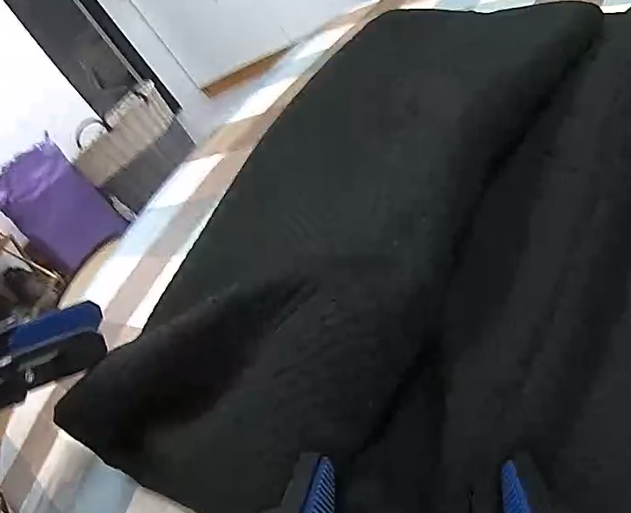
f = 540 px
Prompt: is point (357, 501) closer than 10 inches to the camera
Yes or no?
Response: yes

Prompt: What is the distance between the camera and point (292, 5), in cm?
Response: 255.3 centimeters

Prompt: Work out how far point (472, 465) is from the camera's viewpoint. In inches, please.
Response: 4.8 inches

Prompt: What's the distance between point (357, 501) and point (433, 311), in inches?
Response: 2.5 inches

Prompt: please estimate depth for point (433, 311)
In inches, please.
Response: 6.2 inches

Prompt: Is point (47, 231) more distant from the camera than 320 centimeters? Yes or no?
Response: no

